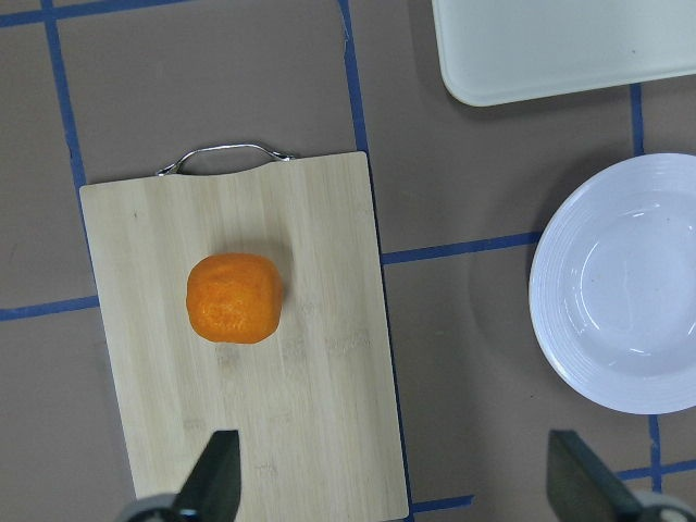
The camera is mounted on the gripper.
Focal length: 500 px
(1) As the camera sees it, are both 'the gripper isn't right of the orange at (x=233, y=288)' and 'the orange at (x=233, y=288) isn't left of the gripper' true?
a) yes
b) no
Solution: b
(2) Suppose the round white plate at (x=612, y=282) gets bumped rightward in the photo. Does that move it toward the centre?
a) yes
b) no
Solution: b
